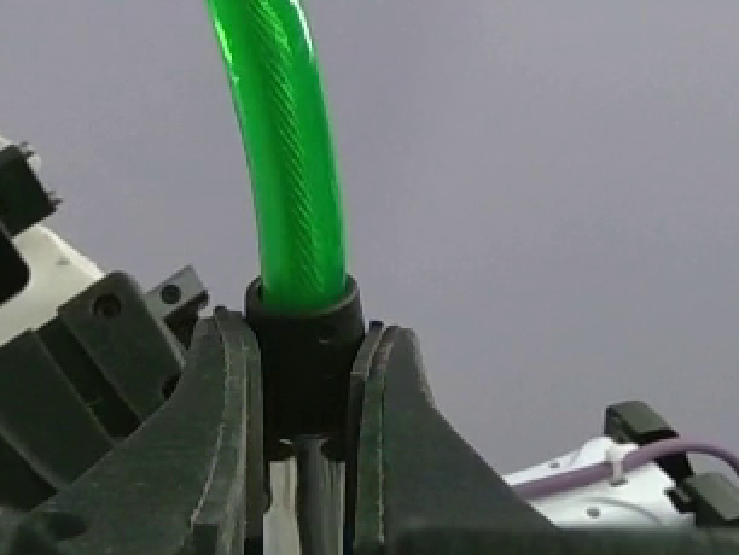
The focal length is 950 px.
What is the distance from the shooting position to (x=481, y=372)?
788 millimetres

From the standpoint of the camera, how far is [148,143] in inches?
30.41

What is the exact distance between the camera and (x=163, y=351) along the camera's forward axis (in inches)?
9.56

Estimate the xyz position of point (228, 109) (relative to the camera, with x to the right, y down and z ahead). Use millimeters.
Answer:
(-116, -138, 769)

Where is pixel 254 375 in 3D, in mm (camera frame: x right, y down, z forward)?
(-14, 12, 120)

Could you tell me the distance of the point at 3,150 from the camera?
265 mm

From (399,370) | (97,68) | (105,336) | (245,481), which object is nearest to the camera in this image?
(245,481)

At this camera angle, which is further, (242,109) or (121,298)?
(121,298)

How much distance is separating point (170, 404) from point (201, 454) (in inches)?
0.46

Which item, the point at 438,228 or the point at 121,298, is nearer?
the point at 121,298

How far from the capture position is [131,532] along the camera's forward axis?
0.236 feet

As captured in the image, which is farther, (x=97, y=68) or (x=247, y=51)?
(x=97, y=68)

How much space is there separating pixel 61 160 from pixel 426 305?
0.323 metres

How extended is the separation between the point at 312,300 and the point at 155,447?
0.151 ft

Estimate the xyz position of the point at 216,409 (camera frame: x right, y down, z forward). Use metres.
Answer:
(-0.017, 0.014, 0.105)

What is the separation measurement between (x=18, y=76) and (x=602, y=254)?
50.3 centimetres

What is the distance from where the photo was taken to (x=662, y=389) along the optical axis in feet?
2.584

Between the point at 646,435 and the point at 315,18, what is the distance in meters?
0.463

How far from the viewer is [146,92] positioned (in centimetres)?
76.9

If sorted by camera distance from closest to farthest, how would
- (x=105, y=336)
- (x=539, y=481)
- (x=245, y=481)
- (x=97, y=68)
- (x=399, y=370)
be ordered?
(x=245, y=481) → (x=399, y=370) → (x=105, y=336) → (x=539, y=481) → (x=97, y=68)

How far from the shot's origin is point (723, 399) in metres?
0.790

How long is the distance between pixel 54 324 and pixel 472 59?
574 millimetres

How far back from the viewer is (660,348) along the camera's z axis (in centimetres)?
78.7
